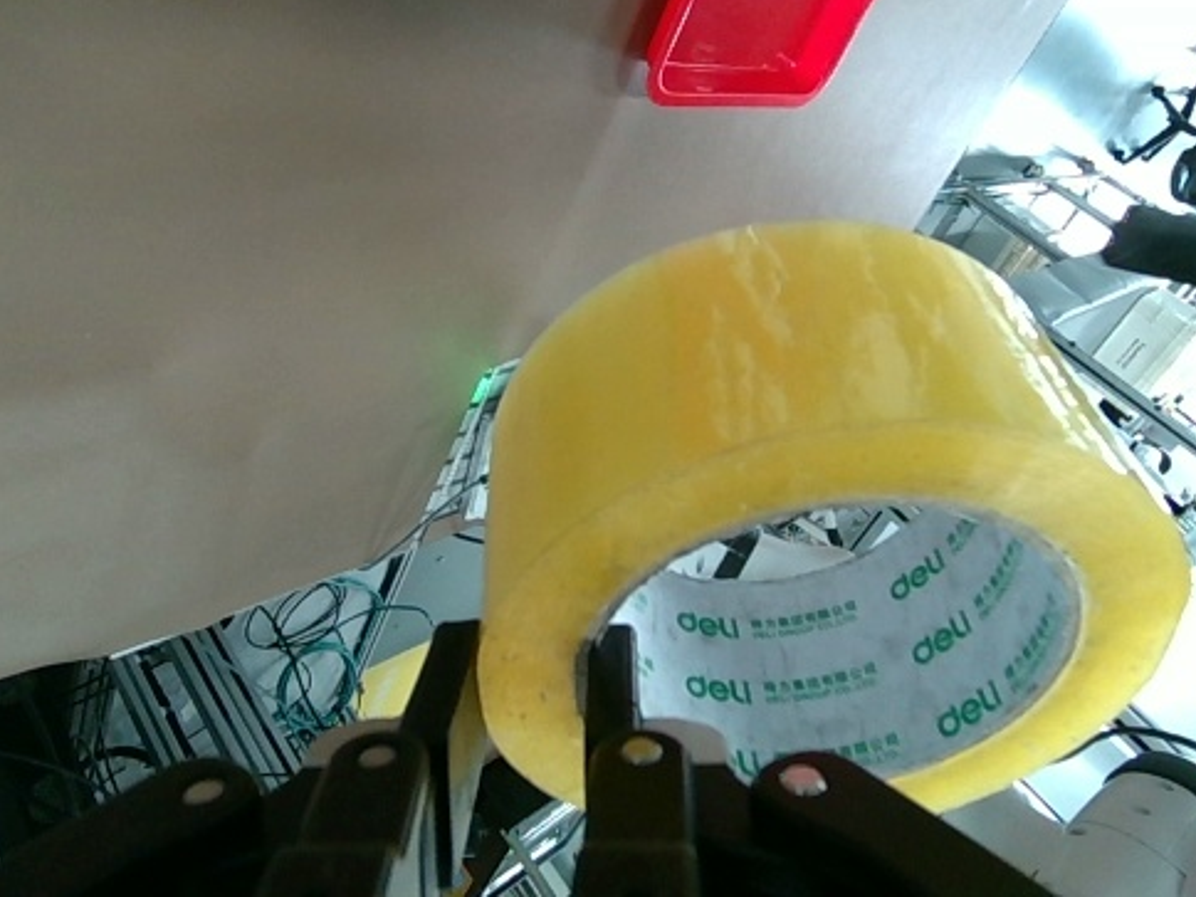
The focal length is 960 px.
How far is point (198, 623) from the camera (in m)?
0.903
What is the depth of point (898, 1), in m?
1.019
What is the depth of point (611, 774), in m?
0.113
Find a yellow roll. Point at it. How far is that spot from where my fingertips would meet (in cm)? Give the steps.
Where the fingertips would meet: at (535, 676), depth: about 16.4 cm
Yellow roll: at (772, 371), depth: about 12.4 cm
Forward = object depth - fingertip depth = 12.4 - 16.4 = -4.0 cm
Right of the fingertips: about 3.3 cm
Down from the fingertips: about -5.5 cm
Total distance = sqrt(forward^2 + right^2 + down^2) = sqrt((-4.0)^2 + 3.3^2 + (-5.5)^2) = 7.6 cm
